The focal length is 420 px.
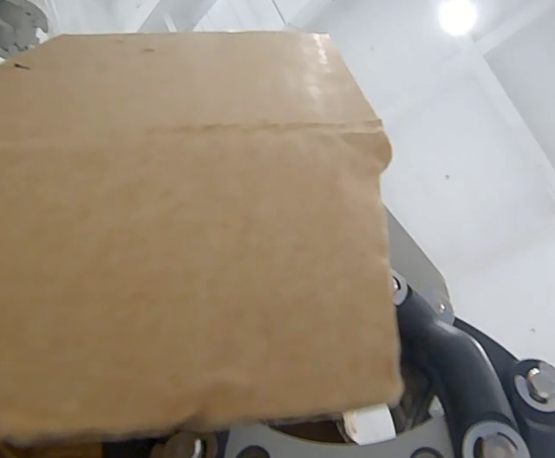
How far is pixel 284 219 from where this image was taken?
68mm

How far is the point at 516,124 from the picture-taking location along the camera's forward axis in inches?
154.52

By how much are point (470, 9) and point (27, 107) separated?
16.011 ft

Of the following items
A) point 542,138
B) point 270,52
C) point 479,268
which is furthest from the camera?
point 479,268

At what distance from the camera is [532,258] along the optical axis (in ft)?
13.544

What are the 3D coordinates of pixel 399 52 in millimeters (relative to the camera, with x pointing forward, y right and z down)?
(4492, 1399, -2043)

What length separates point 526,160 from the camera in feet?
13.050

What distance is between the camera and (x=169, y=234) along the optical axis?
0.067 metres

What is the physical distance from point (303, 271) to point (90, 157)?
0.142 feet

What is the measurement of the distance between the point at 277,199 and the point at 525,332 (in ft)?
16.900

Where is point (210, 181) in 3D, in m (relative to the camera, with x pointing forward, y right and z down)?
(0.072, -0.011, -0.008)

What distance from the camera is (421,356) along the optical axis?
0.079m

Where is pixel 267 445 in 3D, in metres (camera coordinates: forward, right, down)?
(0.065, -0.001, 0.032)

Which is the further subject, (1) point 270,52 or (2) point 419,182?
(2) point 419,182

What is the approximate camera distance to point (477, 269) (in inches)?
176.23

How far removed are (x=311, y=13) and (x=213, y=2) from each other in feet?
5.383

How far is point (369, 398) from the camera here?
0.184 ft

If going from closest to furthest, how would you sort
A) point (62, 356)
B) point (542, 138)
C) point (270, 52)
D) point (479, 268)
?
point (62, 356)
point (270, 52)
point (542, 138)
point (479, 268)

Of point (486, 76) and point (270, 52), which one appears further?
point (486, 76)

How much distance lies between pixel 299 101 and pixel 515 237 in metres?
4.830

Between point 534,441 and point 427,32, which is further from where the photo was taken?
point 427,32

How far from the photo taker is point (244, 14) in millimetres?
5473

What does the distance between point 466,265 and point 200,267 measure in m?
4.984
